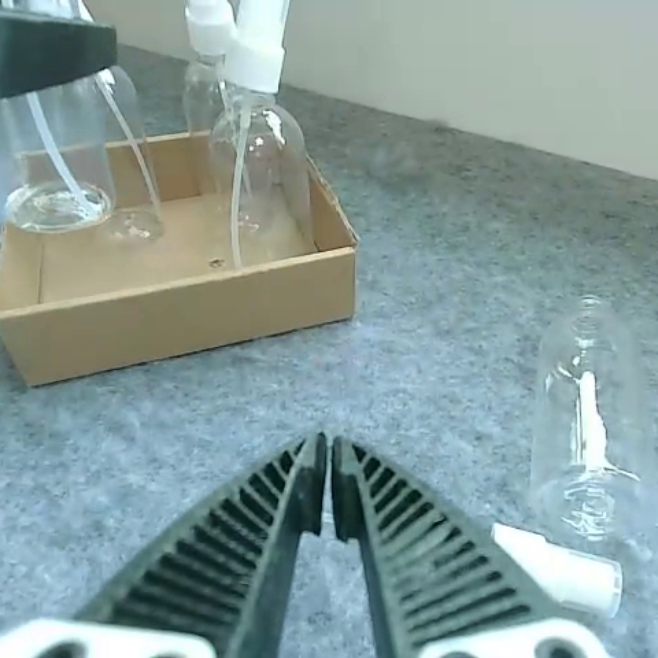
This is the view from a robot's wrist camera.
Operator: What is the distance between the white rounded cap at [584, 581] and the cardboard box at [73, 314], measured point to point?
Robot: 21.1cm.
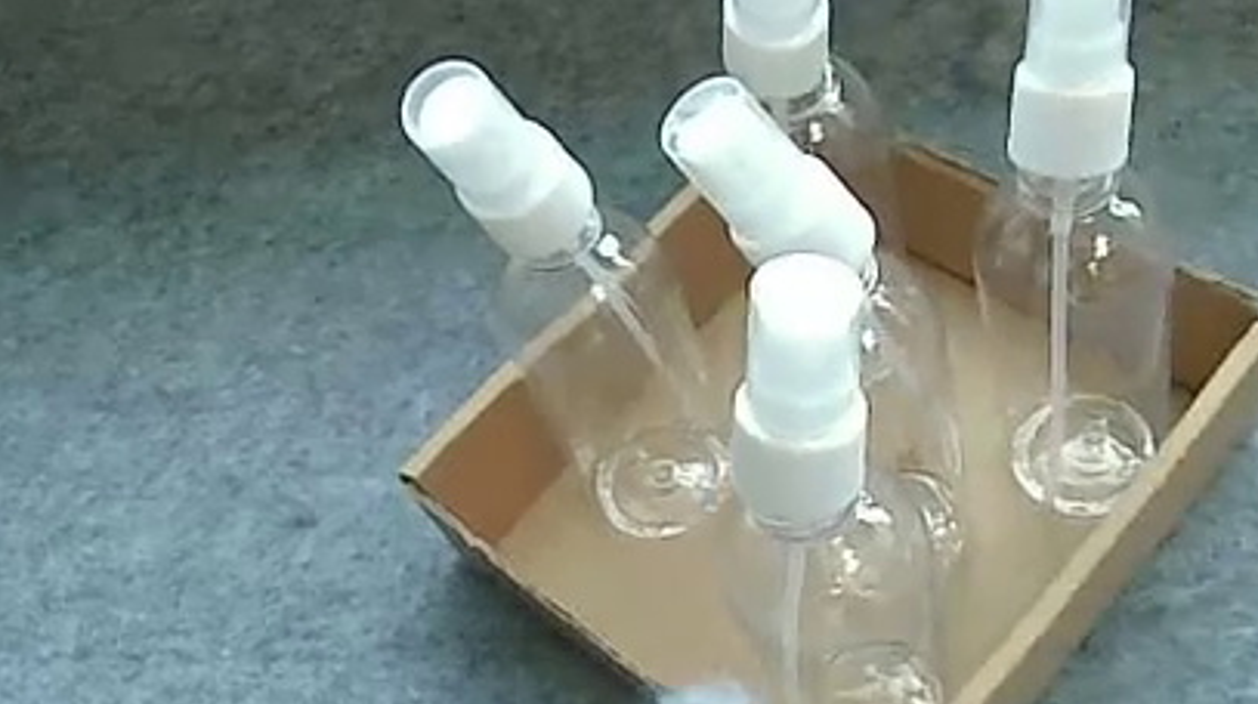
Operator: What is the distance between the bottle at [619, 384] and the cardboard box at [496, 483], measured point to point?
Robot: 5.7cm.
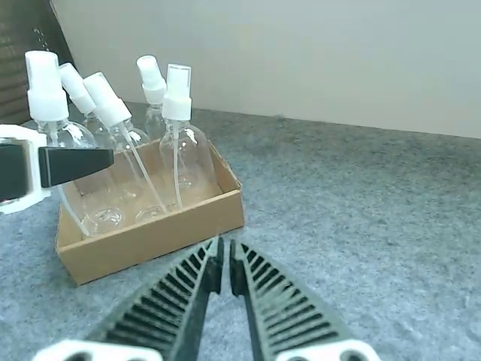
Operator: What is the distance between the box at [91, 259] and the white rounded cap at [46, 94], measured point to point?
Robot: 12.7cm.
